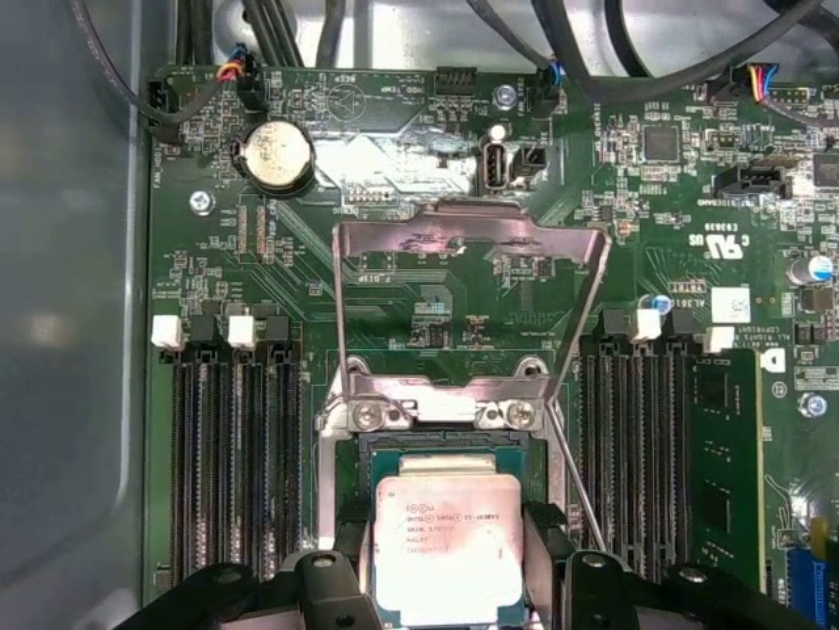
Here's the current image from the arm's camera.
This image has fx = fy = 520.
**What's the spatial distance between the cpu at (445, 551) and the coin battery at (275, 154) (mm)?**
128 mm

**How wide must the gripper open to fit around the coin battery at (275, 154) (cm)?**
2.4 cm

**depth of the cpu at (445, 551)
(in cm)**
15.0 cm

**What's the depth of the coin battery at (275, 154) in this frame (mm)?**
157 mm

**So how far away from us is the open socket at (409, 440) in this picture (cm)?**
15.6 cm

